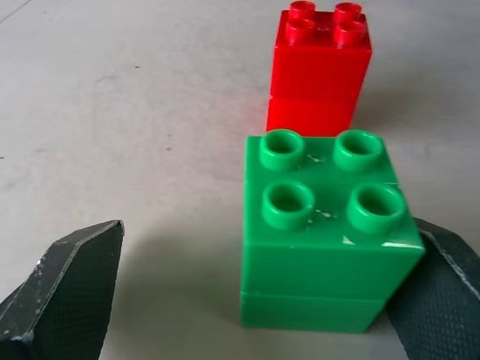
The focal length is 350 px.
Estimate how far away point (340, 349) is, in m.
0.085
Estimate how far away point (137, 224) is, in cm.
11.0
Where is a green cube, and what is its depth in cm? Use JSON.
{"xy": [331, 234], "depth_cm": 6.4}
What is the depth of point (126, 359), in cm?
8.2
